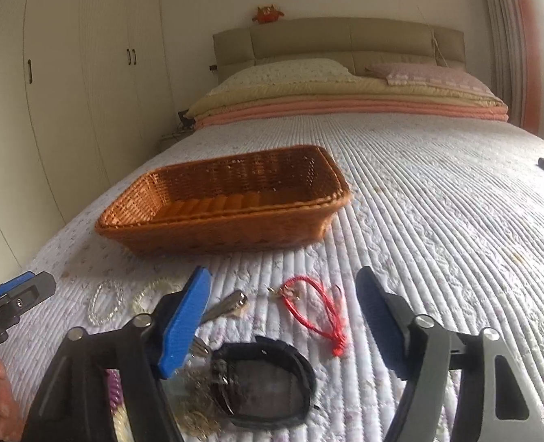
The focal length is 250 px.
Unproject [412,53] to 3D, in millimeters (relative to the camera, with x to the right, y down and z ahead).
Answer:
(955, -1141, 1236)

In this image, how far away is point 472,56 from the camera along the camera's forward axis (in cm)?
118.2

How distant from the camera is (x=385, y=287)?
199 millimetres

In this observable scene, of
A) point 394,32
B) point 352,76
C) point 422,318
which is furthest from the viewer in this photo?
point 394,32

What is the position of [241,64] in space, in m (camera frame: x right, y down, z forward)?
(-0.225, -1.074, 1.485)

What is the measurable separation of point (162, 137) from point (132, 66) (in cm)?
61.3

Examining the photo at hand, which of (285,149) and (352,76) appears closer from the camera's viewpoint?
(285,149)

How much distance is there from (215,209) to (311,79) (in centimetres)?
95.5

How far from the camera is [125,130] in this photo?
1354 mm

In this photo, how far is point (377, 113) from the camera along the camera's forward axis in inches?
38.35

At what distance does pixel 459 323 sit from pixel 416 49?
184.7cm

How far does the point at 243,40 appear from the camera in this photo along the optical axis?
139.1 cm

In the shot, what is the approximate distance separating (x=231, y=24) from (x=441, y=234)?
1.992 m

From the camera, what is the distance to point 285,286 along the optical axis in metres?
0.215

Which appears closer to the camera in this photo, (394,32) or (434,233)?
(434,233)

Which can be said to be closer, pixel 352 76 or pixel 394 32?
pixel 352 76

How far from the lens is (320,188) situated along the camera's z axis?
0.296 meters

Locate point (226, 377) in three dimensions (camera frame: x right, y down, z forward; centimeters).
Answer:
(-2.7, 8.8, 12.0)

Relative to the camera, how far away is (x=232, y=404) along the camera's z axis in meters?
0.115

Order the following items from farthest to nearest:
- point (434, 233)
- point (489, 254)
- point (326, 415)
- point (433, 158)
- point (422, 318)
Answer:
point (433, 158) → point (434, 233) → point (489, 254) → point (326, 415) → point (422, 318)

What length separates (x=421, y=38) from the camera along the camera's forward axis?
3.815 ft

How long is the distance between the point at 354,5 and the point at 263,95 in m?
1.164

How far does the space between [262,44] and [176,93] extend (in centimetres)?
85.8
